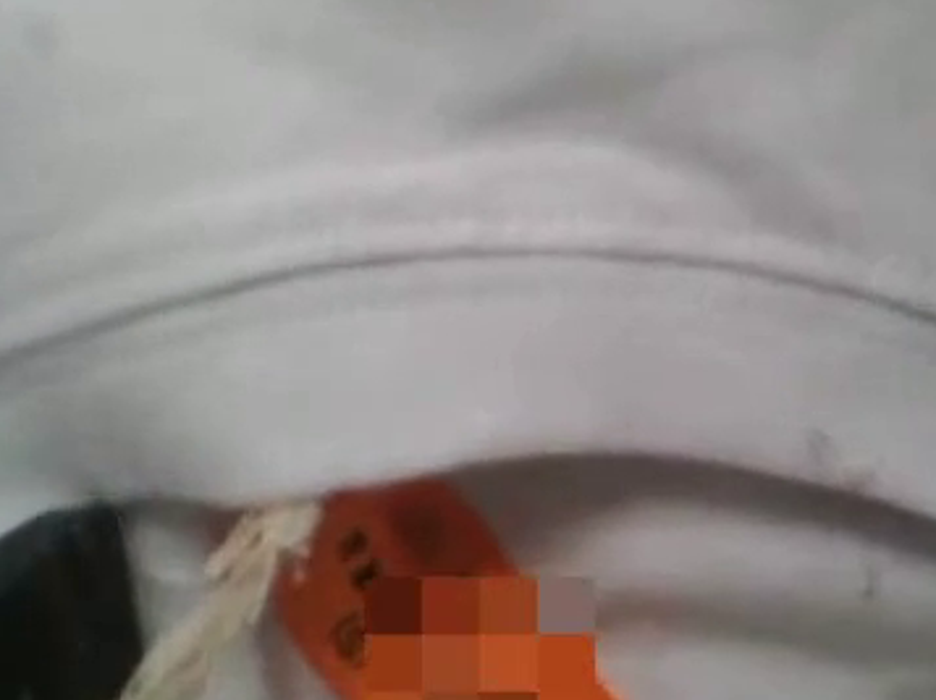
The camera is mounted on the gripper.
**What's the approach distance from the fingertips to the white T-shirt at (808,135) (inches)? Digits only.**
0.2

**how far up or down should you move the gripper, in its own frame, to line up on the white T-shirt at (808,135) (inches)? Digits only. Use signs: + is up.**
1.7

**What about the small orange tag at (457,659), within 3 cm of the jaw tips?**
yes

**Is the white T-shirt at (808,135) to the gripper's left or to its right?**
right

